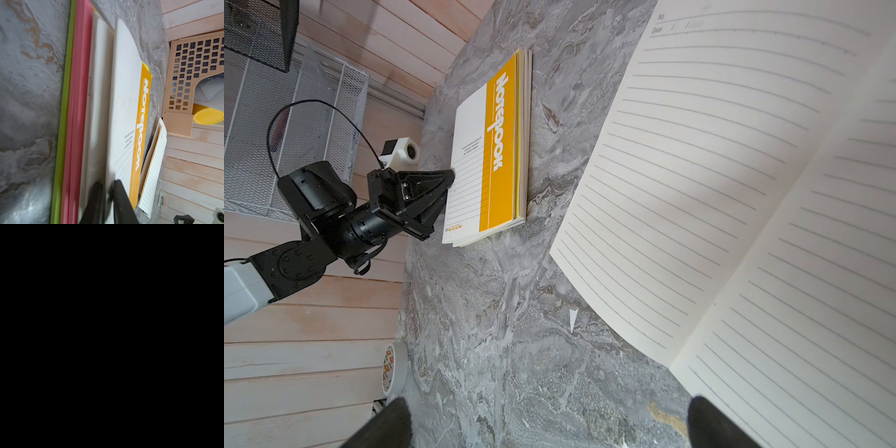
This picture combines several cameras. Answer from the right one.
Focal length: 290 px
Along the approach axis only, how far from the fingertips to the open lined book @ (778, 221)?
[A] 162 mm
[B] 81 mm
[B]
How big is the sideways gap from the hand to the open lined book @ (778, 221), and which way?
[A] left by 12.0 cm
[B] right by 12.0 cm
[B]
